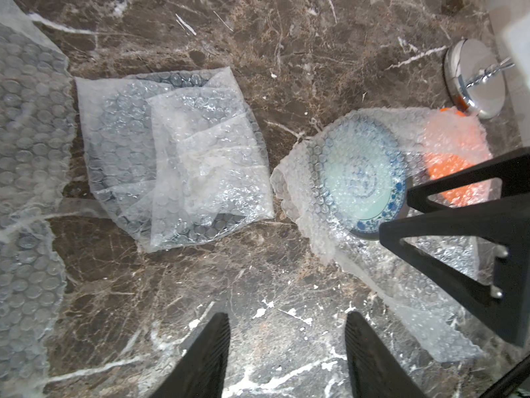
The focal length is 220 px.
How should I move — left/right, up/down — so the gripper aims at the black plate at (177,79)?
The gripper is lined up with the black plate at (177,79) once it moves 10.0cm to the left and 8.7cm up.
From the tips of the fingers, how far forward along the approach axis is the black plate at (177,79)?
In the pointing direction, the distance still to close between the jaws and the black plate at (177,79) is 16.8cm.
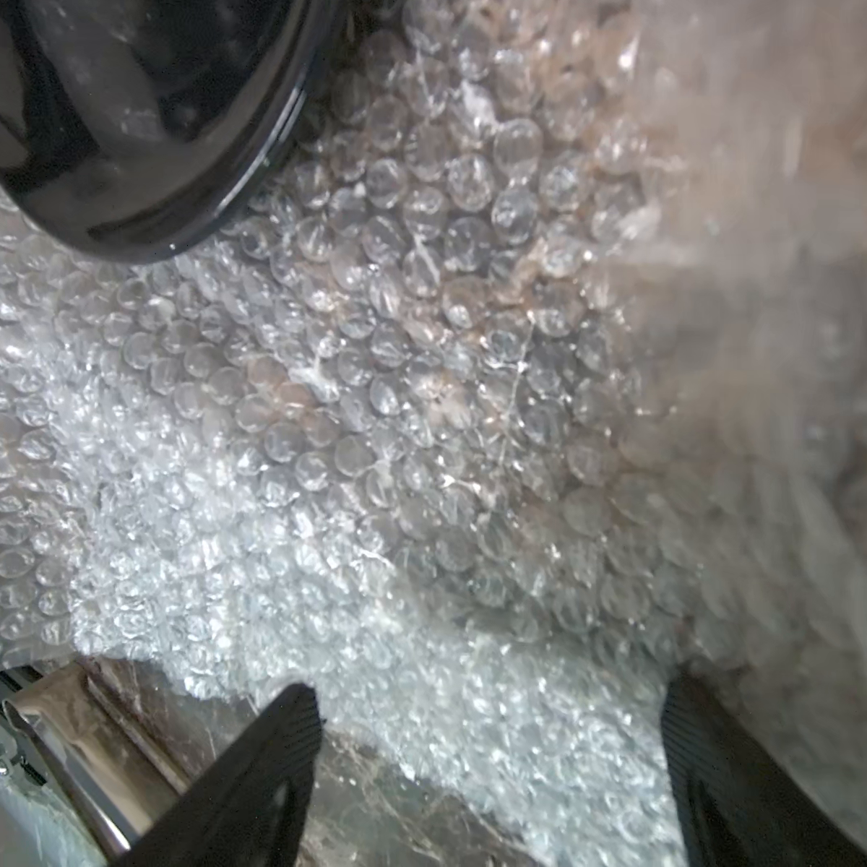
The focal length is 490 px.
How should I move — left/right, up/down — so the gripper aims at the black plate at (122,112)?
The gripper is lined up with the black plate at (122,112) once it moves 8.0cm to the left and 9.8cm up.
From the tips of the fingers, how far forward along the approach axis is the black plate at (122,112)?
In the pointing direction, the distance still to close between the jaws and the black plate at (122,112) is 5.8cm.
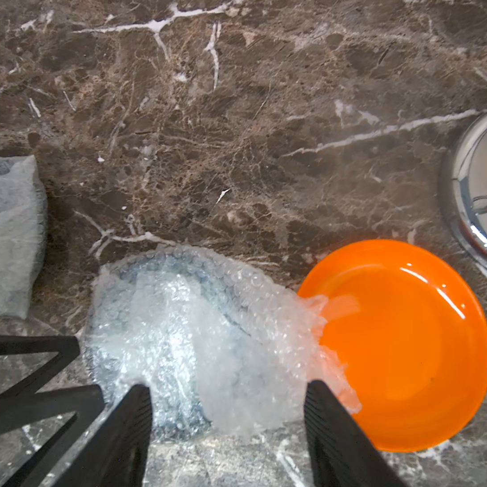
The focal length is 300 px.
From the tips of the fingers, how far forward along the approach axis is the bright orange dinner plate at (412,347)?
In the pointing direction, the distance still to close between the jaws and the bright orange dinner plate at (412,347) is 12.2cm.
